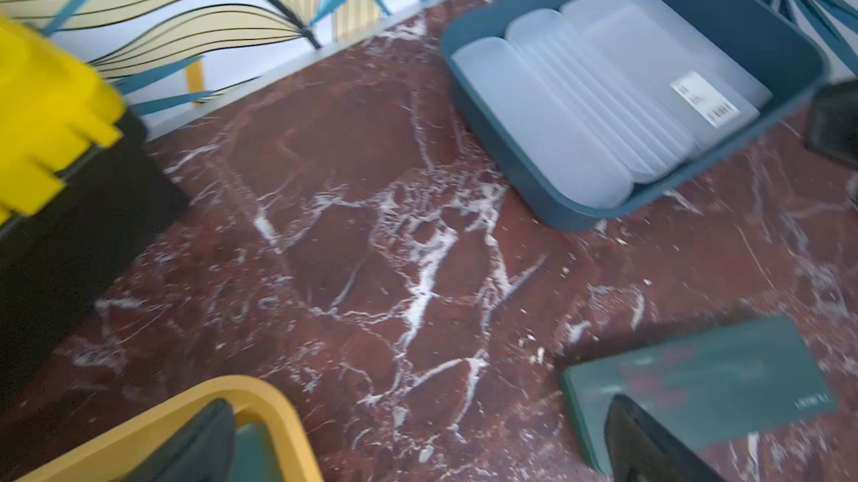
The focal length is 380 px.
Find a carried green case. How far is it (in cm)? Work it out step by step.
Pixel: (728, 383)
Opposite edges: (573, 424), (814, 359)
Size in pixels = √((814 - 573)² + (424 - 359)²) = 250 px
Actual size ≈ 20.3 cm
Depth = focal length × actual size / size in pixels = 380 × 20.3 / 250 = 30.9 cm
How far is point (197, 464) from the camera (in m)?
0.08
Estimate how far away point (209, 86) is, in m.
0.45
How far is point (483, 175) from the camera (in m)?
0.40
